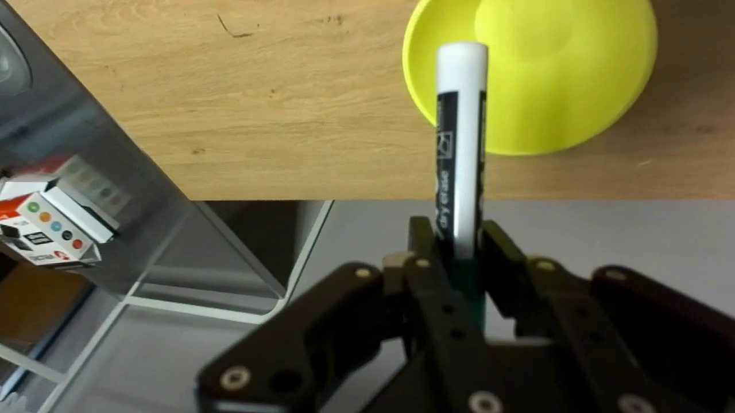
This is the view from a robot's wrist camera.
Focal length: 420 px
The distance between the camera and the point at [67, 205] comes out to 88.8 cm.
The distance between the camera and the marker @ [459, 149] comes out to 14.5 cm.
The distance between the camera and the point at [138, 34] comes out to 48.1 cm.
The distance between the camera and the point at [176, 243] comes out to 92.7 cm.
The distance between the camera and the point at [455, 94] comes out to 14.3 cm.
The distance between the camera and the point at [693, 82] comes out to 35.3 cm.
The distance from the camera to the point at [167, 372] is 101.3 cm.
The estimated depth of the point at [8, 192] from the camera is 88.8 cm.
